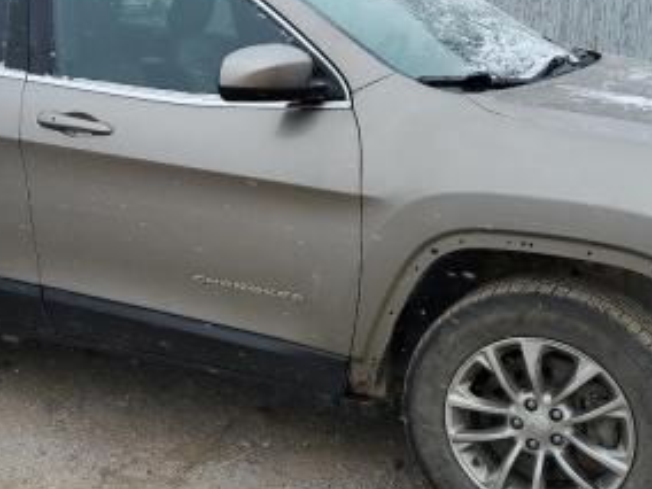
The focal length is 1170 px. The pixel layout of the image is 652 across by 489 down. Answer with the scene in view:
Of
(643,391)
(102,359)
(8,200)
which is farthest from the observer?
(102,359)

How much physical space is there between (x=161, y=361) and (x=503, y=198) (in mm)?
1348

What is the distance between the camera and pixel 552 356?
11.2 feet

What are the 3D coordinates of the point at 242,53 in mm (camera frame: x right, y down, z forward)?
(-247, -558, 3460)

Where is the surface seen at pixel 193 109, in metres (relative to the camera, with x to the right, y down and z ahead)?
(-0.41, -0.42, 3.68)

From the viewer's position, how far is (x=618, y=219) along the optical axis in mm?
3175

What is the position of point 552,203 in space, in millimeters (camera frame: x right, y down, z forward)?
(622, -112, 3249)

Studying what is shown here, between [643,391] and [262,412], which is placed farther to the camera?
[262,412]

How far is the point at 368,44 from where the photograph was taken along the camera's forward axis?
3657 mm

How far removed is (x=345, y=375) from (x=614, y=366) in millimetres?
836

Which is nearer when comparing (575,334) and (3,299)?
(575,334)

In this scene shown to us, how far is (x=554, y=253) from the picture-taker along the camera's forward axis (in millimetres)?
3288

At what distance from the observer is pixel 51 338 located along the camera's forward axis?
4143 mm

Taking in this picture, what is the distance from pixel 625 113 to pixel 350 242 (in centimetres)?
89

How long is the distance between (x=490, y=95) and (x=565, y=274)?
1.91ft

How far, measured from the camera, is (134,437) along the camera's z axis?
424 cm

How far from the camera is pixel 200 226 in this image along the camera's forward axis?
3692mm

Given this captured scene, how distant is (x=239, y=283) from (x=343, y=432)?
0.92 meters

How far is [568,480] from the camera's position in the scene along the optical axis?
3.46 m

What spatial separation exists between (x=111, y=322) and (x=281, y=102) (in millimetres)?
994

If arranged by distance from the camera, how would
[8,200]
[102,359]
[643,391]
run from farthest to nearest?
[102,359] > [8,200] > [643,391]

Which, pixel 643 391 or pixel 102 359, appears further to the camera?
pixel 102 359

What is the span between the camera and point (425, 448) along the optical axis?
353 cm
